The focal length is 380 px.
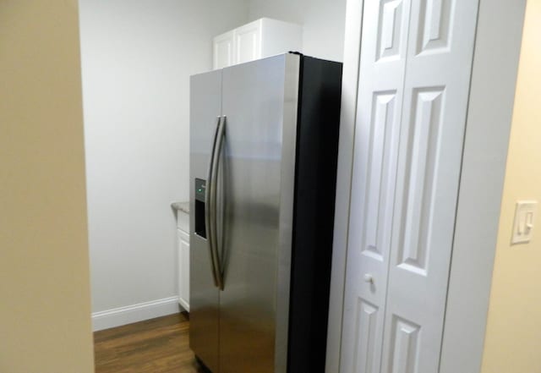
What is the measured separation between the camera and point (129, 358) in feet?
8.18

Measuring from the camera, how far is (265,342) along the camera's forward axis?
171cm

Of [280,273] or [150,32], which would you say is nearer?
[280,273]

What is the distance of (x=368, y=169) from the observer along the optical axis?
4.93 ft

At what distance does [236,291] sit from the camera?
1907 mm

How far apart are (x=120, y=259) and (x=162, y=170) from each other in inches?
29.5

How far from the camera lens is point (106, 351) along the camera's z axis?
256 cm

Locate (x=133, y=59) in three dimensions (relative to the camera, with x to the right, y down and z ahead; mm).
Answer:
(-1007, -929, 2756)

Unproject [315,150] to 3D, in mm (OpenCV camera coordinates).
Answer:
(198, -159, 1649)

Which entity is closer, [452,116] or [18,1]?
[18,1]

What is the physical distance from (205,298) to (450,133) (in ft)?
5.23

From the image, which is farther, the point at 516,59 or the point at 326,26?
the point at 326,26

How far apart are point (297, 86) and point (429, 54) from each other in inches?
20.4

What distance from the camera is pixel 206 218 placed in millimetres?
2016

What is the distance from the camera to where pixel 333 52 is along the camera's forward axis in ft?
8.07

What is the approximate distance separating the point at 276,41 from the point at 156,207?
1550 millimetres

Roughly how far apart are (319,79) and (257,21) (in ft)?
3.84

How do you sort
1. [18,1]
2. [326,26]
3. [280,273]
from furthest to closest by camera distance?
[326,26] > [280,273] > [18,1]

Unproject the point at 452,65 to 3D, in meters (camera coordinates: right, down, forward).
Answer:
(0.57, -0.38, 1.17)

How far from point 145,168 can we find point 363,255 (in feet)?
6.37

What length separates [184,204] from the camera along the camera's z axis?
9.78ft

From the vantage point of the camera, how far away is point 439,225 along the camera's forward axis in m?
1.25

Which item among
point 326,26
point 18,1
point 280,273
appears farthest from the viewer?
point 326,26
